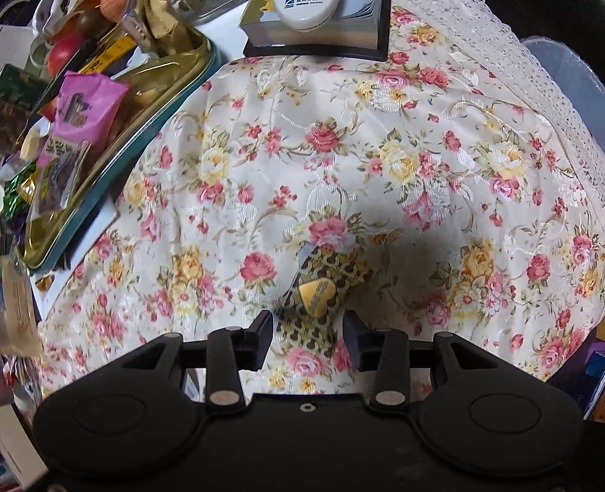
[request] In this picture, how far from the camera is the white jar at pixel column 314, row 23?
Options: 2.6 inches | 5.4 inches
[reply] 5.4 inches
[request] How far away from the viewer does the heart-patterned packet at pixel column 317, row 299 sit?
Options: 7.5 inches | 10.6 inches
[reply] 7.5 inches
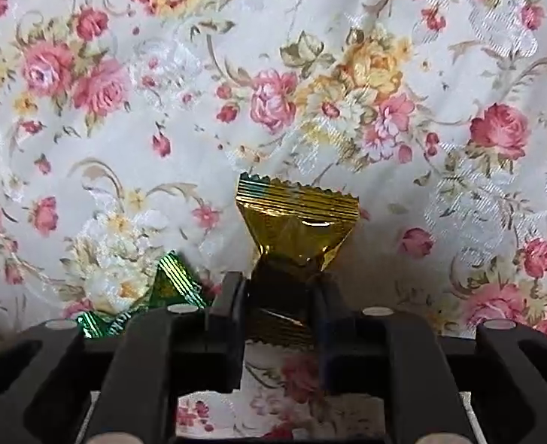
[request] In this picture, how far from the camera is the gold-wrapped candy at pixel column 295, row 223?
Options: 2.6 inches | 1.2 inches | 5.5 inches
[reply] 5.5 inches
[request] How far away from the viewer does the spot at column 405, row 127 sit?
Options: 8.5 inches | 25.2 inches | 14.6 inches | 43.5 inches
[reply] 8.5 inches
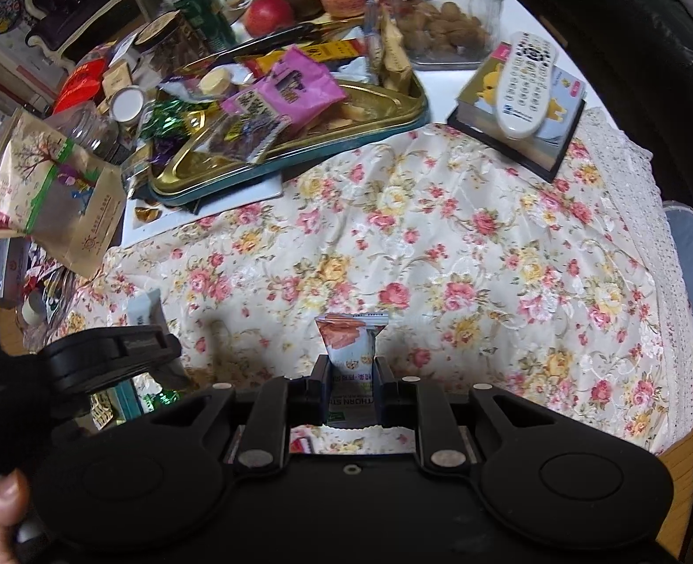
[request] In this picture, how far from the camera is the spot at column 606, row 200?
Options: 18.1 inches | 9.7 inches
[reply] 9.7 inches
[request] How far away from the viewer does the spot at column 188, row 360 sit?
Options: 29.5 inches | 11.9 inches | 18.7 inches | 7.6 inches
[reply] 11.9 inches
